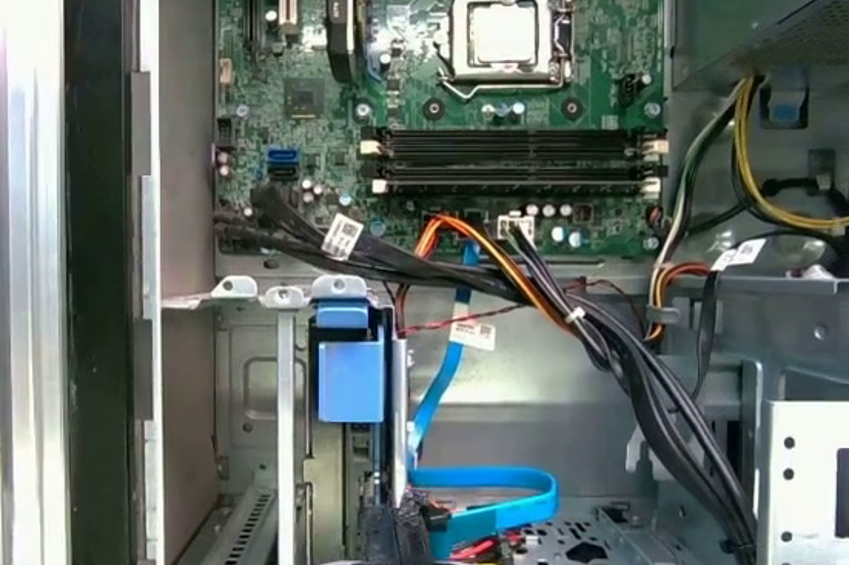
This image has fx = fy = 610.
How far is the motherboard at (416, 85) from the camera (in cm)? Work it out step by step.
Real span ~ 24.2 cm
Endpoints: (218, 84), (663, 88)
Span in pixels = sqrt((663 - 218)**2 + (88 - 84)**2) = 445 px
Depth = focal length * real span / span in pixels = 610 * 24.2 / 445 = 33.2 cm
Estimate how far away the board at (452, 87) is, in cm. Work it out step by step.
Real span ~ 24.3 cm
Endpoints: (218, 87), (663, 87)
Span in pixels = 663 - 218 = 445 px
Depth = focal length * real span / span in pixels = 610 * 24.3 / 445 = 33.3 cm
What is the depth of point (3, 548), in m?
0.368
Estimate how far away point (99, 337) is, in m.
0.183
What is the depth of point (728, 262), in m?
0.265
